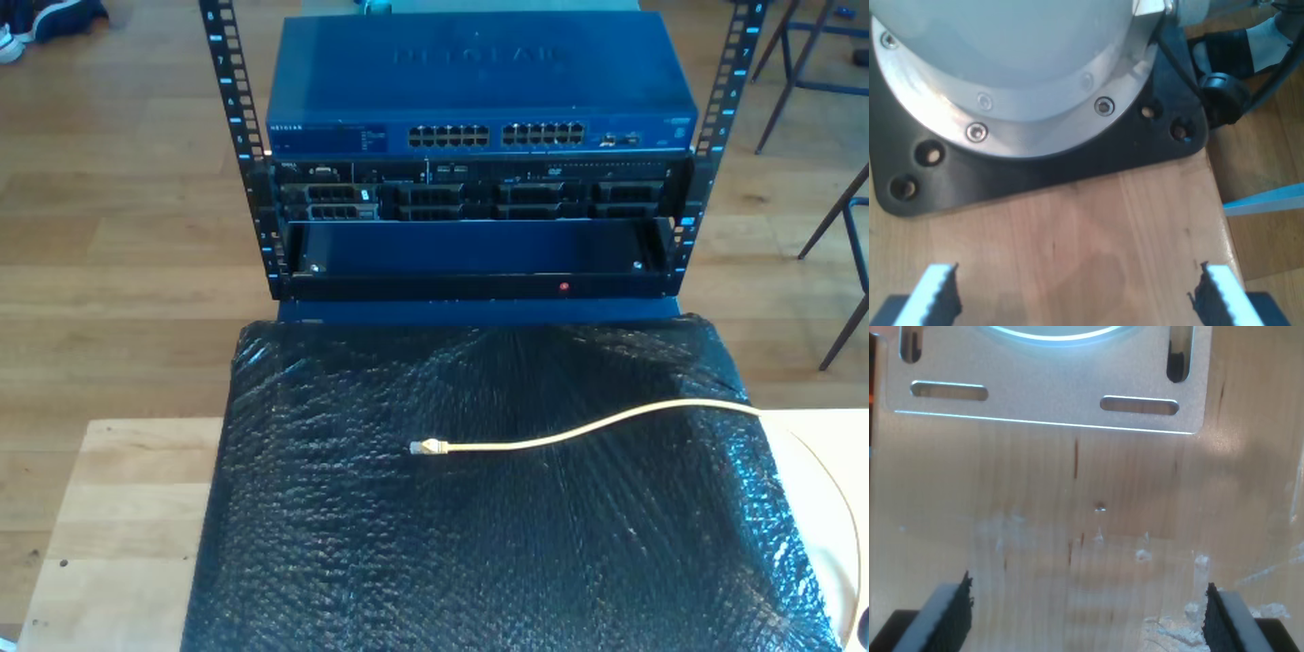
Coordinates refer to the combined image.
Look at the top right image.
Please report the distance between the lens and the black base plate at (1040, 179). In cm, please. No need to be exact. 18
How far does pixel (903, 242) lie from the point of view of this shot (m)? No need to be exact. 0.18
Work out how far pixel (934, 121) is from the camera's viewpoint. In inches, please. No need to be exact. 6
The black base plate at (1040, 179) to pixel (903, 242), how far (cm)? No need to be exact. 6
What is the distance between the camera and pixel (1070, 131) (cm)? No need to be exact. 16
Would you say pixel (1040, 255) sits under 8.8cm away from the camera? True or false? false
